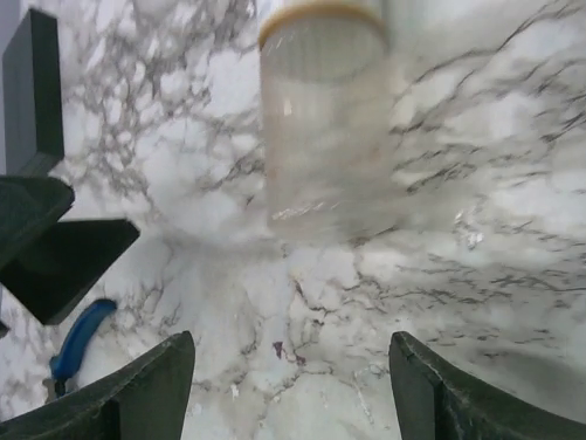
Input: Would the gripper be moving away from the black box near (32,98) if it shifted to the right?
A: Yes
B: No
Output: A: Yes
Input: Would getting the marble near (531,263) to the black box near (32,98) involve moving it closer to the camera or farther from the camera?
A: farther
B: closer
Output: A: farther
Input: With respect to the image's vertical axis, is the marble near (531,263) displaced down or up from the black box near (32,98)?
A: up
B: down
Output: B: down
Input: is the robot's gripper to the right of the marble near (531,263)?
A: No
B: Yes
Output: A: No
